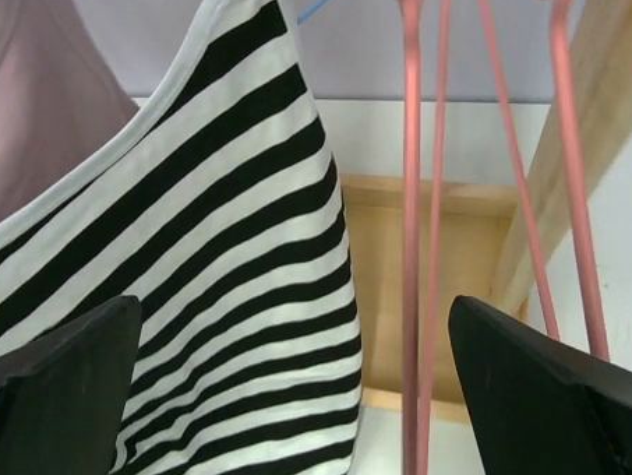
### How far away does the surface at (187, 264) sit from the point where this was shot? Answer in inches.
14.1 inches

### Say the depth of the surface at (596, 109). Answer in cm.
16.1 centimeters

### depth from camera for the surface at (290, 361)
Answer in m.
0.464 meters

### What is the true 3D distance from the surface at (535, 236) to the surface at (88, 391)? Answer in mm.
228 millimeters

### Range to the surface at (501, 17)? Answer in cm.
52.8 centimeters

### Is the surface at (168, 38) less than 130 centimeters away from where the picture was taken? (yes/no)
yes

